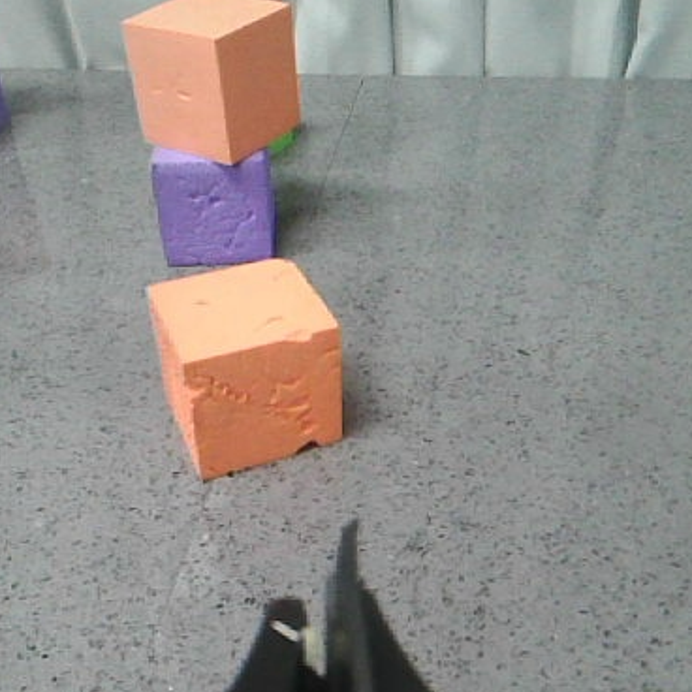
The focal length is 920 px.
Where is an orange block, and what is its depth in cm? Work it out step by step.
Pixel: (247, 335)
Edges: (231, 268), (275, 459)
Size in the image = sqrt((275 - 231)^2 + (459 - 268)^2) = 196 px
Physical size ≈ 8.1 cm
Distance from the camera = focal length * physical size / size in the image = 920 * 8.1 / 196 = 38.0 cm
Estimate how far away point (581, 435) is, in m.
0.386
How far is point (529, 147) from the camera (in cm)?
60.4
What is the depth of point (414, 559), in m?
0.337
